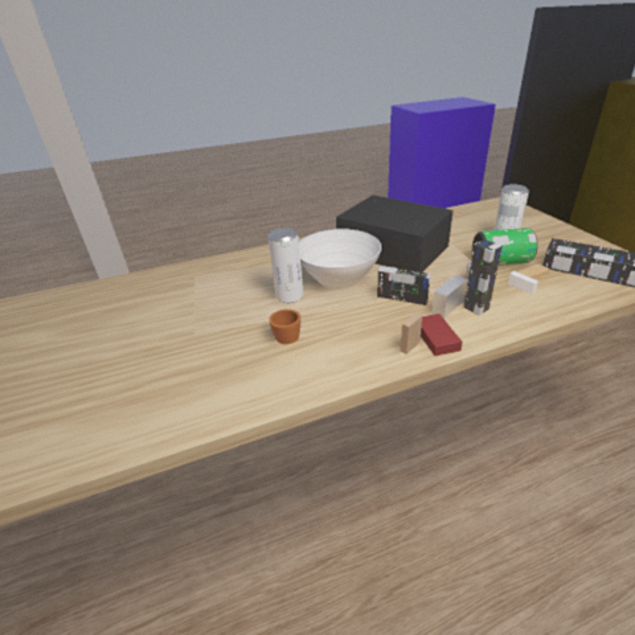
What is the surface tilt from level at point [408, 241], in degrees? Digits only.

89

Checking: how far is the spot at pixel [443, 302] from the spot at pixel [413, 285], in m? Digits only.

0.07

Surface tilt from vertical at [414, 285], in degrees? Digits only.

0

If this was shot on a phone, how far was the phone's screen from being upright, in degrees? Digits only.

35

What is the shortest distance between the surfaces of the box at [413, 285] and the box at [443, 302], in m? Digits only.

0.02

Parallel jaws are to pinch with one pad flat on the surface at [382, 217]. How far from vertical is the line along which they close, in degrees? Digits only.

0

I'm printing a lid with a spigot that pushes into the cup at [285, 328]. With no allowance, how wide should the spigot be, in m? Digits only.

0.04

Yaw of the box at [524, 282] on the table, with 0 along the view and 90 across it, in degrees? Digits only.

34

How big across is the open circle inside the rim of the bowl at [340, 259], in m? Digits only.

0.17

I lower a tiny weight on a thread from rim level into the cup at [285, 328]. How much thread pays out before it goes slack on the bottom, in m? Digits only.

0.03

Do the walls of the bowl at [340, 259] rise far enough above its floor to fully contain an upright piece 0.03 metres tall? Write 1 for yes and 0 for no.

1

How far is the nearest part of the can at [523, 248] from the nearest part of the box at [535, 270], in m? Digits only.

0.01

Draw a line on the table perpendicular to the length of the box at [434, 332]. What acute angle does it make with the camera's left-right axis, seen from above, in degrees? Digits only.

10

